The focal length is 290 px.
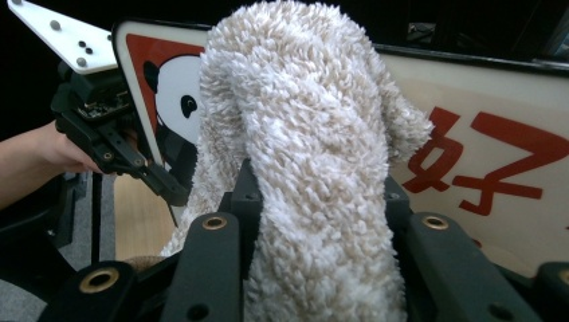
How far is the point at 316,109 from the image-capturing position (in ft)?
0.256

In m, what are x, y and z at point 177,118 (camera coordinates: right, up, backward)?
(-0.070, 0.028, -0.193)

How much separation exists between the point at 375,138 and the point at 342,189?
0.019m

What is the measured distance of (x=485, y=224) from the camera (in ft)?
0.378

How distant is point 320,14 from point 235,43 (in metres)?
0.026

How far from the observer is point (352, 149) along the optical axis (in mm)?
76

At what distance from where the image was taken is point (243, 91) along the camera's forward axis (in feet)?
0.285

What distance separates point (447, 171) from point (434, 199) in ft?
0.050

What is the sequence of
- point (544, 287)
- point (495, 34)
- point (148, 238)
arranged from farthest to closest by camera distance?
point (495, 34) > point (148, 238) > point (544, 287)

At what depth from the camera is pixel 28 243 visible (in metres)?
0.391

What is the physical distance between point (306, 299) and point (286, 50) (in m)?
0.065

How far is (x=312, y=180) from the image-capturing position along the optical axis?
0.238ft

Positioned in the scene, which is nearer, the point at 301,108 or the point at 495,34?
the point at 301,108

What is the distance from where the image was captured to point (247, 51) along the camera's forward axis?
0.282 feet

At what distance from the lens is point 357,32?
8.3 cm

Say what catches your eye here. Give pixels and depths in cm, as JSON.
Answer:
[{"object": "cloth", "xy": [309, 153], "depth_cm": 7.5}, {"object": "board", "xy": [485, 134], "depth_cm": 9.9}]

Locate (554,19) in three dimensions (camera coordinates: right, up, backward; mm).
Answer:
(993, 517, -1065)

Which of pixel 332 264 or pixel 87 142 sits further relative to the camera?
pixel 87 142
